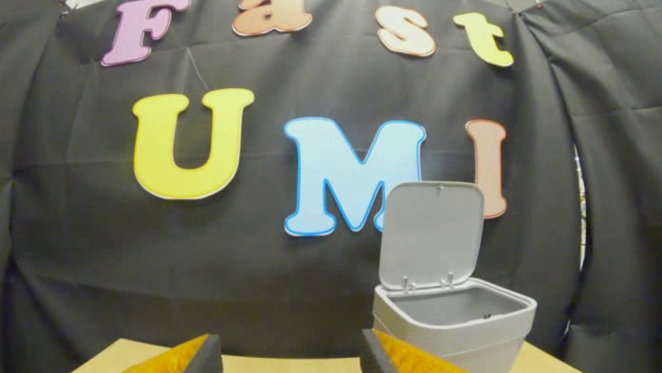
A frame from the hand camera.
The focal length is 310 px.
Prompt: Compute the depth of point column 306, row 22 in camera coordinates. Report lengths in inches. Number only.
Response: 31.3

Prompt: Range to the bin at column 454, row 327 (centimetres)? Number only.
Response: 30.5

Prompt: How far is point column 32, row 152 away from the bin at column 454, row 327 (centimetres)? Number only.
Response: 116.3

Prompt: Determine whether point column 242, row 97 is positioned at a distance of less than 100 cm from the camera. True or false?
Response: true

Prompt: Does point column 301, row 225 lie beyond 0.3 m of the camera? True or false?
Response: true

